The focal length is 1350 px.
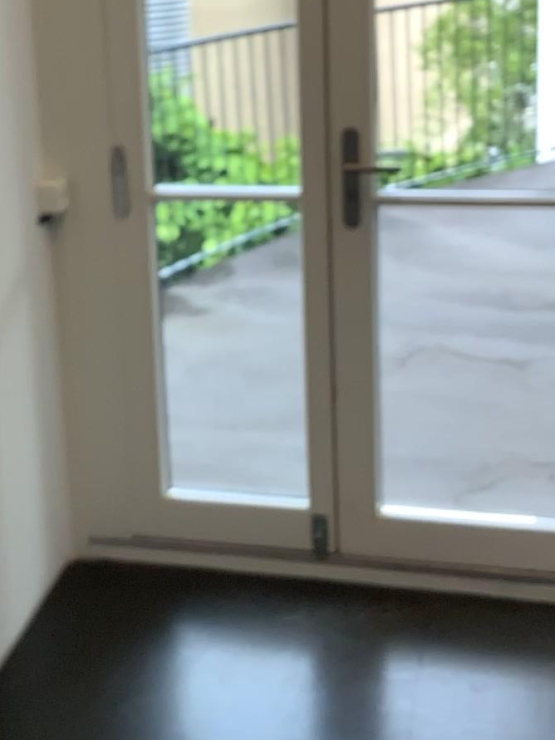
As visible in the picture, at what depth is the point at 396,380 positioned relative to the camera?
14.5 feet

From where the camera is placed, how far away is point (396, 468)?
3.93 m

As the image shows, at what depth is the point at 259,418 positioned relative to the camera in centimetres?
415

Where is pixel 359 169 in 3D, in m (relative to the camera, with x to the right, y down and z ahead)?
(0.19, -0.45, 3.04)

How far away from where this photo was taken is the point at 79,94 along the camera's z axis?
10.0 feet

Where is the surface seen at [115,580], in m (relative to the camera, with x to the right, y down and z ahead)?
(-0.40, 0.51, 3.38)

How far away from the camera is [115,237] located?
3.19 meters

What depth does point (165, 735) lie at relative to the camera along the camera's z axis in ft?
9.09

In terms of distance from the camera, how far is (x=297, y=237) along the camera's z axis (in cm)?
309

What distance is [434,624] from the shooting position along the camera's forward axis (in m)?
3.17

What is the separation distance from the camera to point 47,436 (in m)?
3.31
